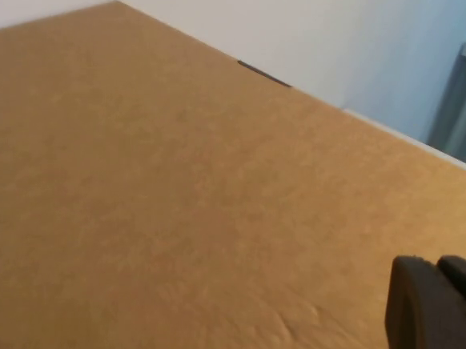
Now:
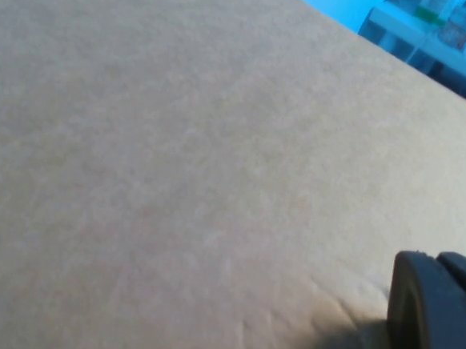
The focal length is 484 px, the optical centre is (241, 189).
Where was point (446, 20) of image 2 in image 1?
out of view
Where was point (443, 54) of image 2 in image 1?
out of view
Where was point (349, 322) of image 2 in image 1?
out of view
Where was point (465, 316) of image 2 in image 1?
on the gripper
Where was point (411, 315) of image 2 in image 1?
on the gripper
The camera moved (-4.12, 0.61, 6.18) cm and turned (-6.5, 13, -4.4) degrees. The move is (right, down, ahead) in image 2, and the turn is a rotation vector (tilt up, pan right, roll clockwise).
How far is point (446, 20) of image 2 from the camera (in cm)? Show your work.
Same point in image 1: out of view, so can't triangulate
Estimated depth ≈ 99.2 cm
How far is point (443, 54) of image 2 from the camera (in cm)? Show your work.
Same point in image 1: out of view, so can't triangulate
Estimated depth ≈ 92.1 cm
